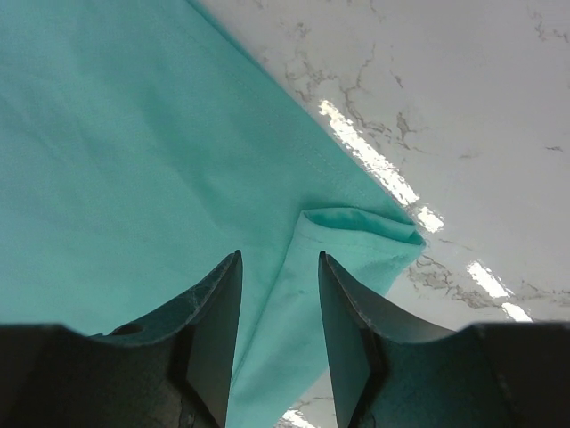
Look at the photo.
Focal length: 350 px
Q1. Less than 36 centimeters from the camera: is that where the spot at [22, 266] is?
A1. yes

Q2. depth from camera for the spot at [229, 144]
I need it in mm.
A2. 185 millimeters

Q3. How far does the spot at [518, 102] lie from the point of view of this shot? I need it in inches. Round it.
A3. 7 inches

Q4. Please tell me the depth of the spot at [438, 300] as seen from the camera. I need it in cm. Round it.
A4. 22 centimeters

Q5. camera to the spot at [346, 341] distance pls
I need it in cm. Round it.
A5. 9 centimeters

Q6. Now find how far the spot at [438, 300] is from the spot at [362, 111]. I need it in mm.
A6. 125 millimeters

